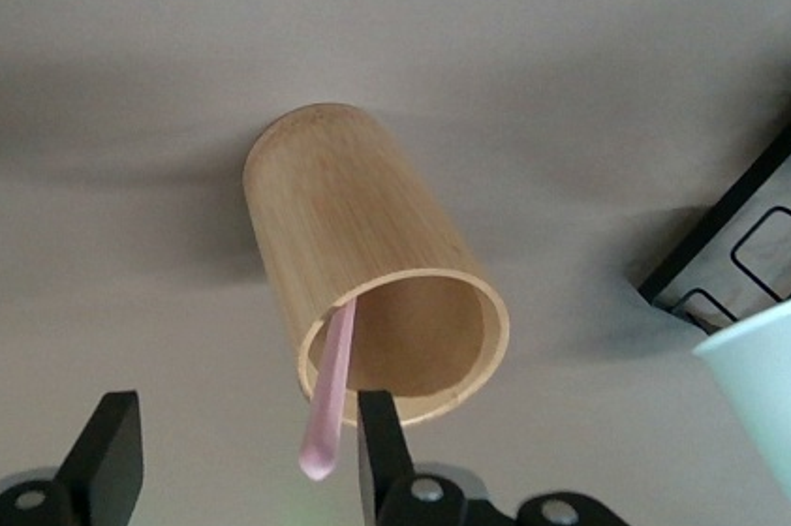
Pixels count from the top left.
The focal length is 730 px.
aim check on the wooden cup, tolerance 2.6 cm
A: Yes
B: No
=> B
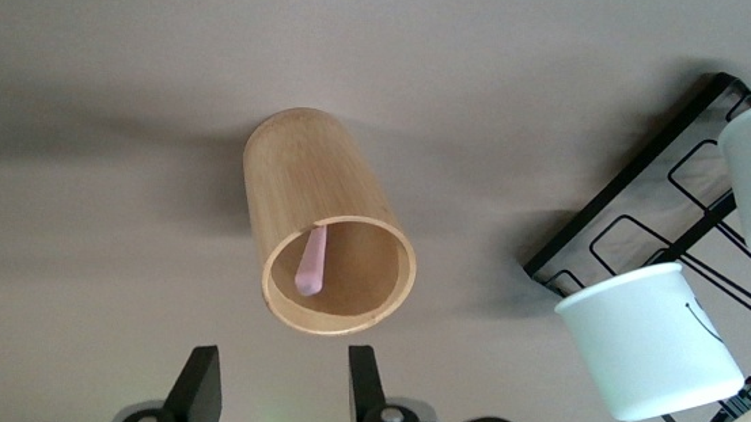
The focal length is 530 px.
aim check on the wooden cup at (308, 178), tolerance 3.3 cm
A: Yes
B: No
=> B
